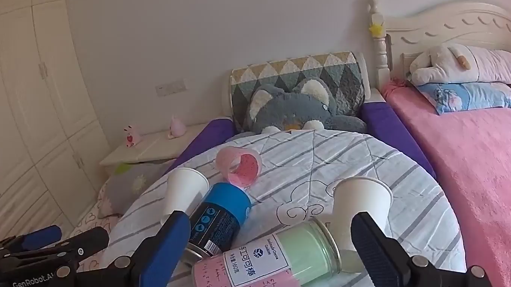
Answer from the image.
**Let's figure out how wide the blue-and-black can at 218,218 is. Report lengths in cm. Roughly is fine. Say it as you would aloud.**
Six centimetres

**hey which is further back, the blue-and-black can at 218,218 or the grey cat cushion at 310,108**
The grey cat cushion

